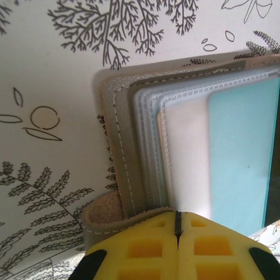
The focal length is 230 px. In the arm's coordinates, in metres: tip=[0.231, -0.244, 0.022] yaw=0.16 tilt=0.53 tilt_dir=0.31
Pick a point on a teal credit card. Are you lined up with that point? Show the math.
Teal credit card: pixel (241, 157)
Spot straight below the gripper: (164, 209)
Offset right in the picture ≈ 0.031 m
Offset up in the picture ≈ 0.022 m
Picture right, in the arm's axes = (cos(yaw), sin(yaw)) = (cos(0.16), sin(0.16)) = (0.987, 0.159)
Picture up, in the arm's axes = (-sin(yaw), cos(yaw)) = (-0.159, 0.987)
Move = offset right × picture right + offset up × picture up = 0.031 × (0.987, 0.159) + 0.022 × (-0.159, 0.987) = (0.027, 0.027) m
Target = tip + move = (0.231, -0.244) + (0.027, 0.027) = (0.258, -0.217) m
Distance to move = √(0.027² + 0.027²) = 0.038 m
Lined up (within 0.02 m)? 0.038 ≥ 0.02, so no
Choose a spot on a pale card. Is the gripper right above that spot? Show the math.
Pale card: pixel (185, 157)
Spot straight below the gripper: (164, 209)
Offset right in the picture ≈ 0.003 m
Offset up in the picture ≈ 0.030 m
Picture right, in the arm's axes = (cos(yaw), sin(yaw)) = (cos(0.16), sin(0.16)) = (0.987, 0.159)
Picture up, in the arm's axes = (-sin(yaw), cos(yaw)) = (-0.159, 0.987)
Move = offset right × picture right + offset up × picture up = 0.003 × (0.987, 0.159) + 0.030 × (-0.159, 0.987) = (-0.002, 0.030) m
Target = tip + move = (0.231, -0.244) + (-0.002, 0.030) = (0.229, -0.214) m
Distance to move = √((-0.002)² + 0.030²) = 0.030 m
Lined up (within 0.02 m)? 0.030 ≥ 0.02, so no
